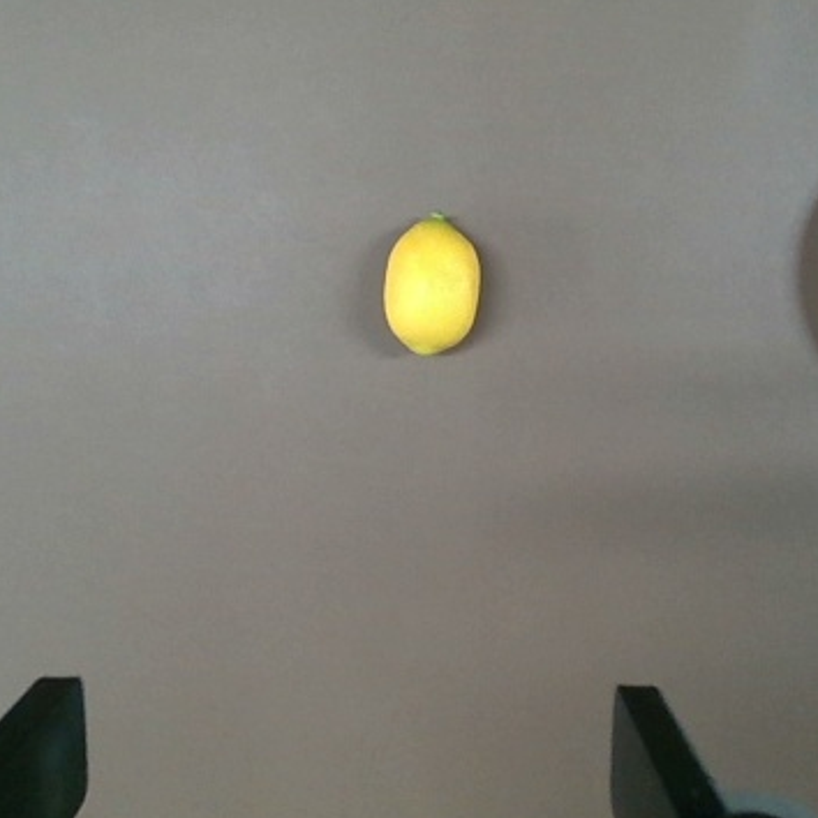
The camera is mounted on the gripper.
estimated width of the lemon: 63mm
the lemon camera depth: 569mm
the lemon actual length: 91mm
